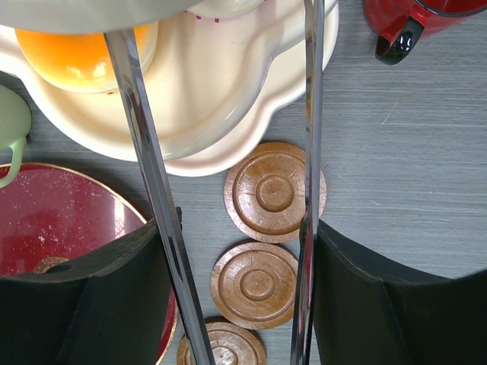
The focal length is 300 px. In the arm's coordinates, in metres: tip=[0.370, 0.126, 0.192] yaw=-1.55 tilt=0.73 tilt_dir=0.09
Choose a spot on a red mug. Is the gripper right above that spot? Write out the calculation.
Red mug: pixel (411, 19)
Going straight down, the gripper lands at: (252, 176)
Error right in the picture ~ 0.120 m
Error up in the picture ~ 0.128 m
Picture right, in the arm's axes = (cos(yaw), sin(yaw)) = (cos(-1.55), sin(-1.55)) = (0.021, -1.000)
Picture up, in the arm's axes = (-sin(yaw), cos(yaw)) = (1.000, 0.021)
Move = error right * picture right + error up * picture up = 0.120 * (0.021, -1.000) + 0.128 * (1.000, 0.021) = (0.131, -0.117) m
Goal = tip + move = (0.370, 0.126) + (0.131, -0.117) = (0.501, 0.009) m
Length of the move = sqrt(0.131**2 + (-0.117)**2) = 0.176 m
Lined up (within 0.02 m)? 0.176 >= 0.02, so no
